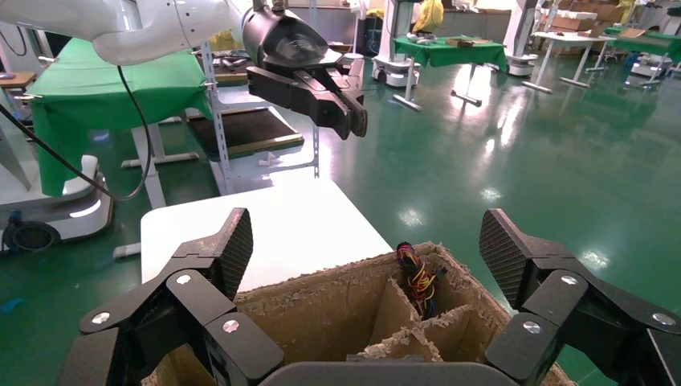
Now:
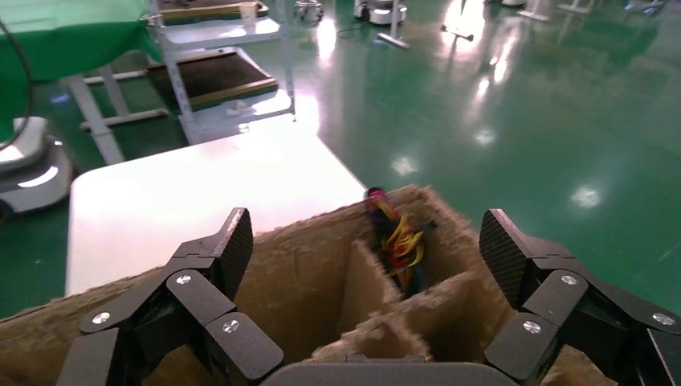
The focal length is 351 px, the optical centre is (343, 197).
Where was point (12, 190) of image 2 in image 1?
[62, 219]
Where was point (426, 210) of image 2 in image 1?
[439, 260]
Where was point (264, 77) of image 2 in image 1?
[292, 132]
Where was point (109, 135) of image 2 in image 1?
[156, 177]
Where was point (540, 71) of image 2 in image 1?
[544, 138]
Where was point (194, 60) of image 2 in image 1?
[230, 113]
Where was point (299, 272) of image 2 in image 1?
[348, 298]
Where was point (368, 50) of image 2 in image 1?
[382, 109]
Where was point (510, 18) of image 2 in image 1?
[515, 87]
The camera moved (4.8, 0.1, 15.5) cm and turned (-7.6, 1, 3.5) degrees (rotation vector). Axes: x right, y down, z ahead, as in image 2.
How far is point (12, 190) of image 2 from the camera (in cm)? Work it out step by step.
In image 1: (62, 219)
Lens distortion: small
Corrected for the turn = (62, 219) rotated by (7.6, -1, -3.5) degrees = (53, 190)
Parallax in x = 53 - 12 = 41 px
Pixels from centre = 53 - 343 = -290 px
Depth = (focal length * move right - pixels from centre * move ahead) / parallax = (351 * 4.8 - (-290) * 15.5) / 41 = (1684.8 - (-4495)) / 41 = 6179.8 / 41 = 150.7 cm
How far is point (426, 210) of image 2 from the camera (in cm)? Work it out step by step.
In image 1: (439, 260)
Lens distortion: small
Corrected for the turn = (439, 260) rotated by (7.6, -1, -3.5) degrees = (433, 207)
Parallax in x = 433 - 426 = 7 px, too small to triangulate
Depth: about 36.6 cm
